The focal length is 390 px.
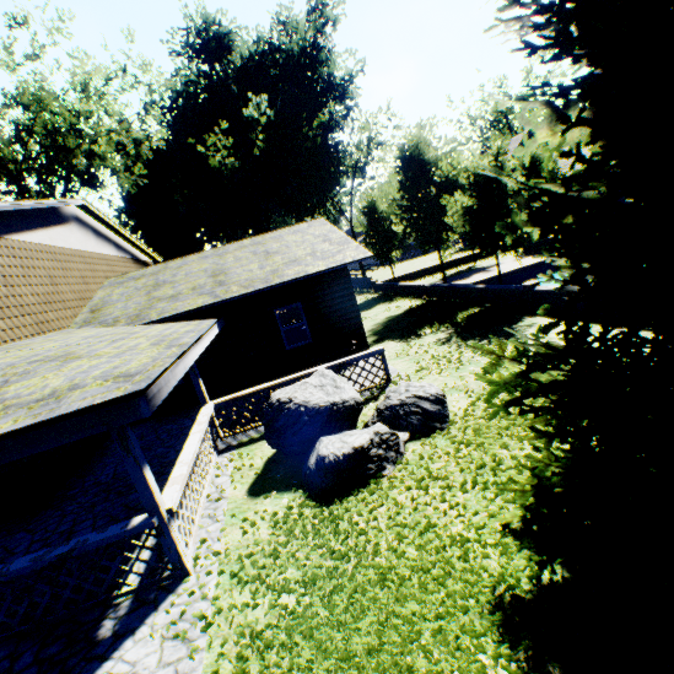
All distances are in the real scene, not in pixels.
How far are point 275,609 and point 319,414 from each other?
359 centimetres

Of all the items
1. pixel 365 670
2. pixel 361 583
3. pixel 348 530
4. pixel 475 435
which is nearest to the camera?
pixel 365 670

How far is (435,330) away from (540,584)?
1198 centimetres

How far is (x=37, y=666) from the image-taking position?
468cm

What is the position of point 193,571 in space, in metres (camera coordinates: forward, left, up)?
(5.61, 2.13, -3.49)

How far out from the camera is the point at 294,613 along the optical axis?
442 cm

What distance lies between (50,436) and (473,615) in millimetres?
4993

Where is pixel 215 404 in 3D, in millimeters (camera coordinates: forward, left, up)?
(10131, 3166, -1791)

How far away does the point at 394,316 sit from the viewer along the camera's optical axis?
20862 mm

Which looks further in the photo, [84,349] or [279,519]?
[84,349]

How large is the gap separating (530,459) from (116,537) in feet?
17.4

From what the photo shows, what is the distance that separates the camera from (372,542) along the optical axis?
5219mm

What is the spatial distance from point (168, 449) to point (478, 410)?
27.3 ft

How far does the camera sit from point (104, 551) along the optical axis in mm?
5349

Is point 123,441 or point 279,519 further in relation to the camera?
point 279,519

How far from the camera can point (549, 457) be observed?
12.1 feet

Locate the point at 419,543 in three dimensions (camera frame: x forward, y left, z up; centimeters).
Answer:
(490, -106, -265)

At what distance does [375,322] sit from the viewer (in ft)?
68.0

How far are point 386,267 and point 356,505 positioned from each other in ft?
199

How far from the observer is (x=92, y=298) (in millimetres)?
16072

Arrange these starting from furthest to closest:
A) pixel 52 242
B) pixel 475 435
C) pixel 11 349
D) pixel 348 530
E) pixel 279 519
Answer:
pixel 52 242 > pixel 11 349 > pixel 475 435 > pixel 279 519 > pixel 348 530

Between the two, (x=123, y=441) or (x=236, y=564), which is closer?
(x=123, y=441)

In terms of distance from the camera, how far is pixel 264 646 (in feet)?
13.3
